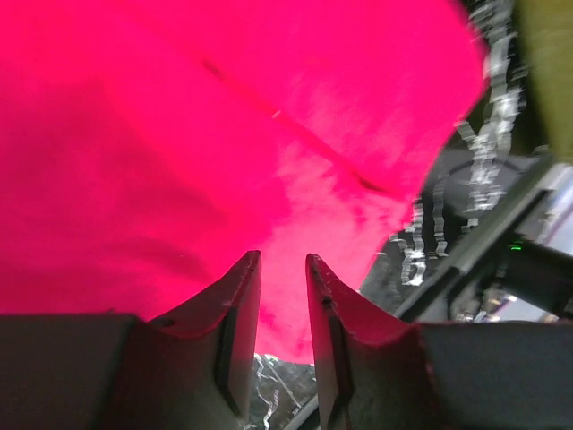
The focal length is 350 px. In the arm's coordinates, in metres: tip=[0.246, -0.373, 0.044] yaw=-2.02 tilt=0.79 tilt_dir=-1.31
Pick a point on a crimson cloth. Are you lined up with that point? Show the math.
Crimson cloth: pixel (182, 134)
Spot straight below the gripper: (249, 241)
Error right in the image ≈ -0.029 m
Error up in the image ≈ 0.053 m
Image right, in the arm's axes = (cos(yaw), sin(yaw)) = (cos(-2.02), sin(-2.02)) = (-0.434, -0.901)
Image up, in the arm's axes = (-sin(yaw), cos(yaw)) = (0.901, -0.434)
Move = error right · image right + error up · image up = -0.029 · (-0.434, -0.901) + 0.053 · (0.901, -0.434) = (0.060, 0.003) m
New position = tip + move = (0.246, -0.373) + (0.060, 0.003) = (0.306, -0.370) m
Distance to move = √(0.060² + 0.003²) = 0.060 m
Lined up (within 0.02 m)? 0.060 ≥ 0.02, so no
